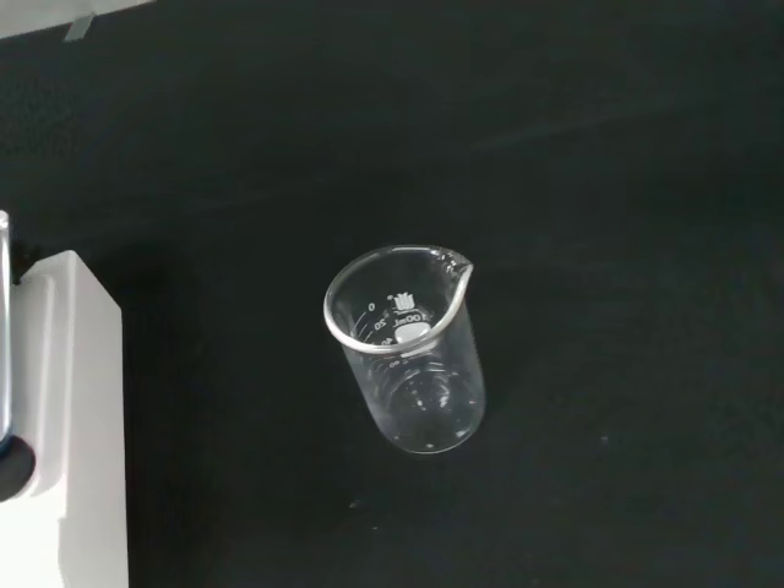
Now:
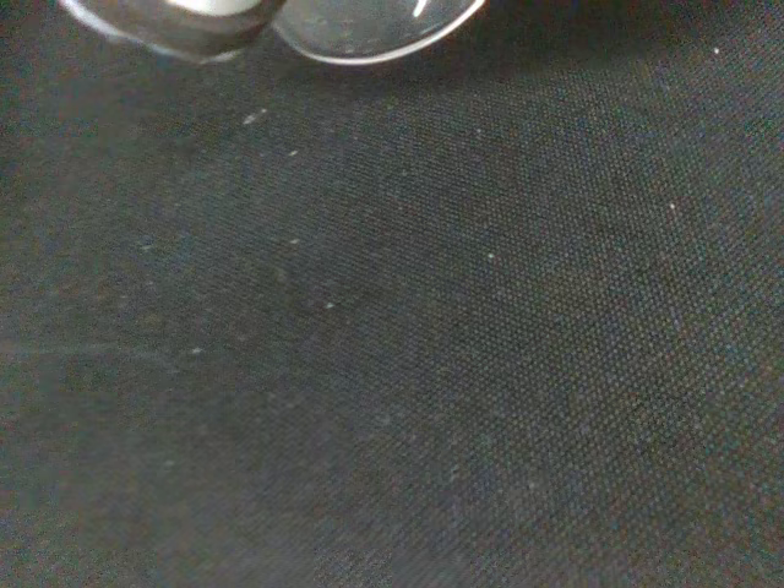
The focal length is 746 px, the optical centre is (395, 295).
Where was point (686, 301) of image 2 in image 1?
out of view
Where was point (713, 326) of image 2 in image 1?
out of view
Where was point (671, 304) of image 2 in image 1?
out of view
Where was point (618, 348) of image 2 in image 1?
out of view
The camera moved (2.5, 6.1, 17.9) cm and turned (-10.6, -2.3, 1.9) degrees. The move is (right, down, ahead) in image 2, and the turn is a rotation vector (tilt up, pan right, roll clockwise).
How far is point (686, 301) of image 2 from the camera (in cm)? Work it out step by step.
Match in image 1: out of view, so can't triangulate
Depth by eye ≈ 10.2 cm
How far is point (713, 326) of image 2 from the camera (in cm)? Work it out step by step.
Match in image 1: out of view, so can't triangulate
Depth by eye ≈ 9.9 cm
